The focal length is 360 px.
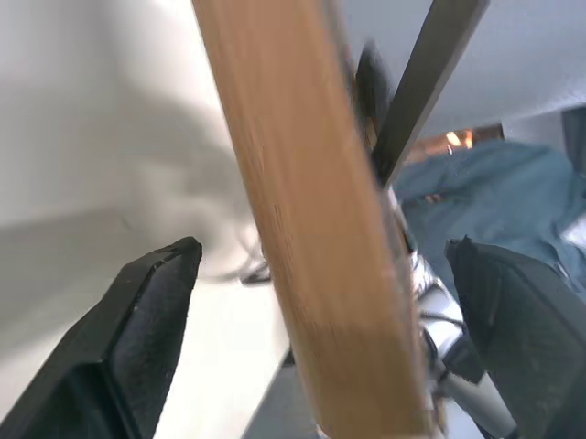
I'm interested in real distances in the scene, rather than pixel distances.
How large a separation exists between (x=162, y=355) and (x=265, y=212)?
0.04 metres

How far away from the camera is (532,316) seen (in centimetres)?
6.5

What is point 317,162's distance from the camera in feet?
0.22

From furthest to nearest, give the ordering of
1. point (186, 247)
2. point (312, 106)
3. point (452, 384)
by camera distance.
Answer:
point (452, 384)
point (186, 247)
point (312, 106)

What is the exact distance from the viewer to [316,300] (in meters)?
0.07

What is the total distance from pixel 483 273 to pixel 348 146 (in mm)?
45

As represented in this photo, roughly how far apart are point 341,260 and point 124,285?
0.140 feet

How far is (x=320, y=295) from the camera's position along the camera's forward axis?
71mm

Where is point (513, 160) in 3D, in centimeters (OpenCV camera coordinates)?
(52.2, -14.3, 85.1)

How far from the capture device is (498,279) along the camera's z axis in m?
0.08

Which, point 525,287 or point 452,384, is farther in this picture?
point 452,384

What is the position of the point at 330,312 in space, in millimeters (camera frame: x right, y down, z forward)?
(7, 18, 70)

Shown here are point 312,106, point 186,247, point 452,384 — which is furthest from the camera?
point 452,384

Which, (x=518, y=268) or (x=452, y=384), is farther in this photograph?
(x=452, y=384)

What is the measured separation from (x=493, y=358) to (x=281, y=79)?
0.07 meters

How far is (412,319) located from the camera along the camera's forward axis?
0.236 ft

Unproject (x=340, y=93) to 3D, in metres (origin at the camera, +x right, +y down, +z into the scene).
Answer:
(0.009, -0.023, 0.066)

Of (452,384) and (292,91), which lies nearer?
(292,91)

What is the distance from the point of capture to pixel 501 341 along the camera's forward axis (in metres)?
0.07

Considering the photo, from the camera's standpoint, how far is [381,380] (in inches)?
2.75

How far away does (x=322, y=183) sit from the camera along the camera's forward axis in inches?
2.66
